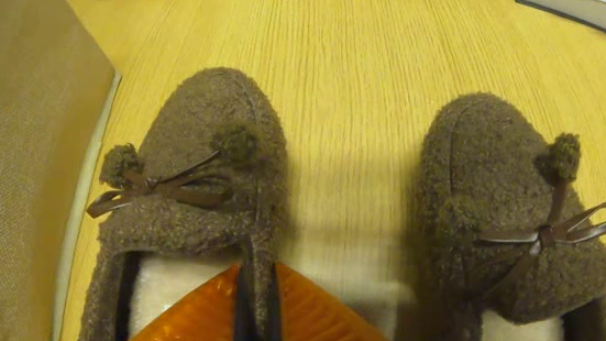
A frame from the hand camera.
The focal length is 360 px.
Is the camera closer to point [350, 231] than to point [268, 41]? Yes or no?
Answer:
Yes.
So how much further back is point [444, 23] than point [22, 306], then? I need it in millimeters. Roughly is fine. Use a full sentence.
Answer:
The additional distance from the camera to point [444, 23], beyond point [22, 306], is 113 mm.
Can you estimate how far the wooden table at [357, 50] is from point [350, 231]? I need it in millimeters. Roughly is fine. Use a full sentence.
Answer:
The Euclidean distance from point [350, 231] to the wooden table at [357, 50] measures 159 mm.
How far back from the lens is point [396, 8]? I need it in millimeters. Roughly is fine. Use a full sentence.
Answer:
Point [396, 8] has a depth from the camera of 279 mm.
